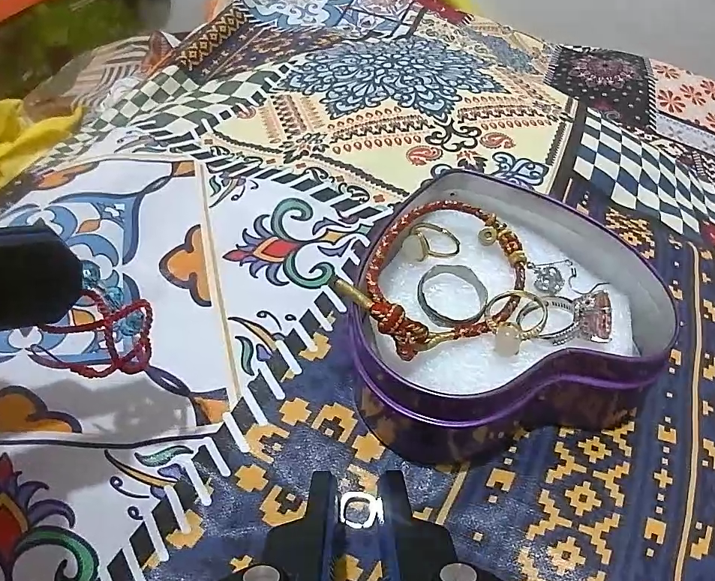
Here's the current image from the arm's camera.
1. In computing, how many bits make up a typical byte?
Eight bits
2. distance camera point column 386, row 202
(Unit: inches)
6.9 inches or so.
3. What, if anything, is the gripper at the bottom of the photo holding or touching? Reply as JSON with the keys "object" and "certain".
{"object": "a small bright ring-shaped thing seen between the jaws, possibly a ring or a reflection", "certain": false}
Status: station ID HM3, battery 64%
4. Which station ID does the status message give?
HM3
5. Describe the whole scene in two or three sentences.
An open purple heart-shaped tin with a white lining holds several rings, a red and gold braided bracelet and other jewellery. It rests on a colourful patterned cloth, with dark gripper jaws at the bottom of the view. On the left, a red cord with blue-green pieces lies by a black object, and some yellow material shows at the edge.
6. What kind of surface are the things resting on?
A colourful patchwork-patterned cloth
